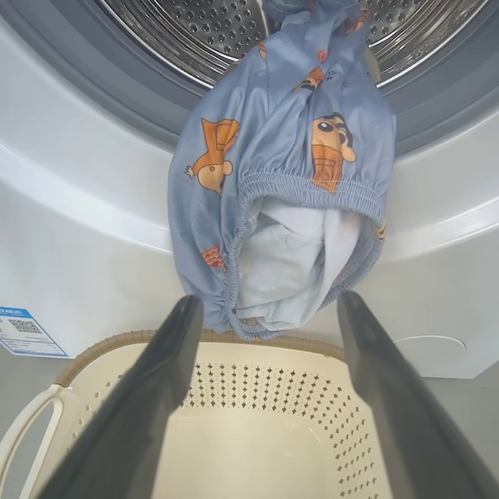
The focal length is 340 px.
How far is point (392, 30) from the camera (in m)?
0.44
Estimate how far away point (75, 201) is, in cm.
24.2
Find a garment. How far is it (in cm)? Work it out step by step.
Position in the image: (284, 158)
Endpoints: (172, 161), (390, 175)
Size in the image = sqrt((390 - 172)^2 + (175 - 161)^2) = 218 px
Actual size: about 12.3 cm
Distance from the camera = focal length * actual size / size in the image = 340 * 12.3 / 218 = 19.2 cm
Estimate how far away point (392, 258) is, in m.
0.26
